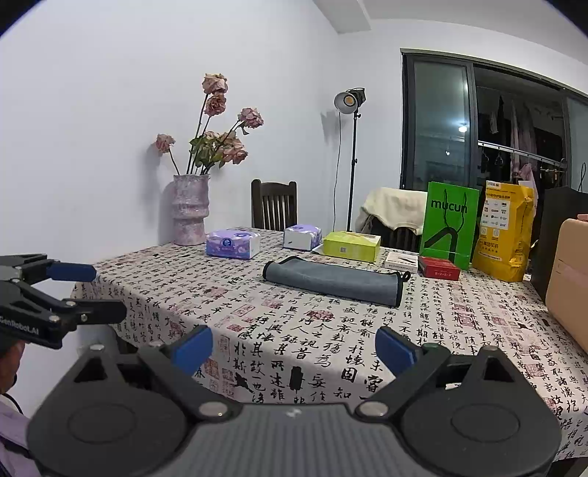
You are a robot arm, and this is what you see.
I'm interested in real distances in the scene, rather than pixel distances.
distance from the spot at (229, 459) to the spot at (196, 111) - 111.9 centimeters.
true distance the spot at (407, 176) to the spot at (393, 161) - 18.6 centimeters.
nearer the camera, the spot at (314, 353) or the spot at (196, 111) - The spot at (314, 353).
